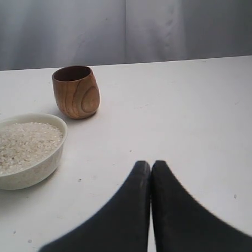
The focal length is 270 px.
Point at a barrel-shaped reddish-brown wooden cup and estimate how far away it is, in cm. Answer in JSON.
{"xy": [76, 91], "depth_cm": 44.8}
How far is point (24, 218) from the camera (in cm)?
31.2
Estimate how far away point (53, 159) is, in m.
0.338
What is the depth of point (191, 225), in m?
0.069
